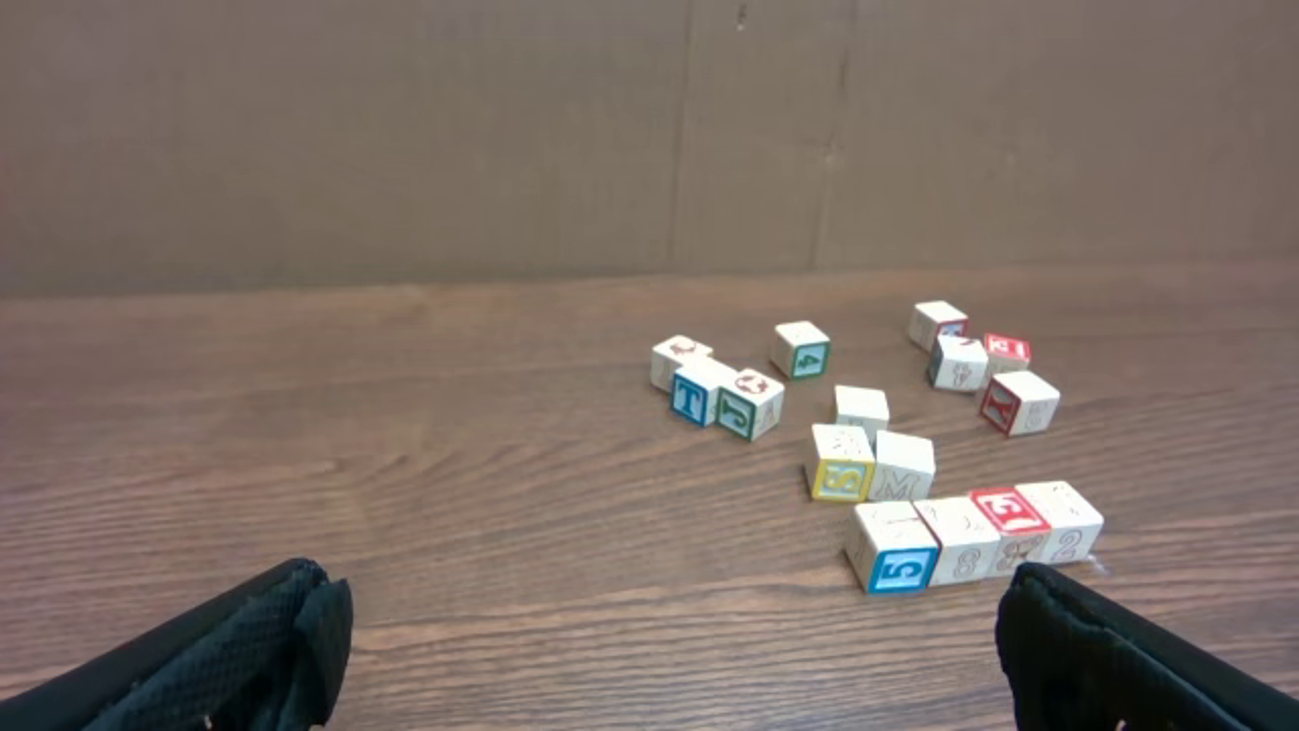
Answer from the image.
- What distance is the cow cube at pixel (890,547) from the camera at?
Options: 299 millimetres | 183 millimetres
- 299 millimetres
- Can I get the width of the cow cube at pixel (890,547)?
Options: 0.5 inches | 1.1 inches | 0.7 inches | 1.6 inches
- 1.6 inches
